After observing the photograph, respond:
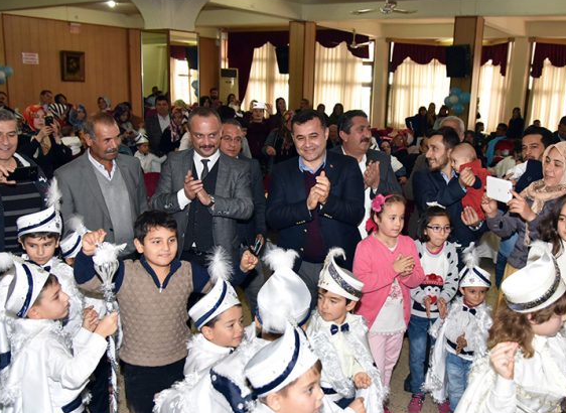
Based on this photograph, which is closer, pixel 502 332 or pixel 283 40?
pixel 502 332

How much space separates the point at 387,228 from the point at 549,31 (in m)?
14.3

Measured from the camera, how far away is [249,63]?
16.9 meters

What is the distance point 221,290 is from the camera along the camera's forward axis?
2.31 meters

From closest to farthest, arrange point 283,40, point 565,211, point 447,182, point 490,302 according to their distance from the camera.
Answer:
point 565,211 < point 447,182 < point 490,302 < point 283,40

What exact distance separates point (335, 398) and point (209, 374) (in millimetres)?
558

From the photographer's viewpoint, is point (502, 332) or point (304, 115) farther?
point (304, 115)

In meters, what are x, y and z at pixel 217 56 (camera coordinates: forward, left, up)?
(16.95, 2.01, 4.54)

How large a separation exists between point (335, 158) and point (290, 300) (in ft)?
3.87

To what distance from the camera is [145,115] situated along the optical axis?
10.1 m

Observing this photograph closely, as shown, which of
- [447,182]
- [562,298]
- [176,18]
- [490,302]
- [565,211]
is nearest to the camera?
[562,298]

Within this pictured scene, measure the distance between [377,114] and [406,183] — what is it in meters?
12.2

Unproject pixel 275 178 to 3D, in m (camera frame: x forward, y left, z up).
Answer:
(3.18, 0.04, 0.16)

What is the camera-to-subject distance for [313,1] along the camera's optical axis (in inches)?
469

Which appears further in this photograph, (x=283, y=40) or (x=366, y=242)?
(x=283, y=40)

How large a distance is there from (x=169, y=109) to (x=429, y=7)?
6065 millimetres

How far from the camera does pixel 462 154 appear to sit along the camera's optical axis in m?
3.46

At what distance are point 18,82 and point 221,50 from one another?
6.07 m

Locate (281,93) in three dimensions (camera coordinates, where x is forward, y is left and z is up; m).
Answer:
(17.25, 0.05, 3.50)

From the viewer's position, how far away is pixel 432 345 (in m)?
3.43

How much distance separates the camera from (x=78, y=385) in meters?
2.18

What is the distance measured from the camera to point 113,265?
2.40m

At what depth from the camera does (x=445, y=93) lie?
17.8 meters
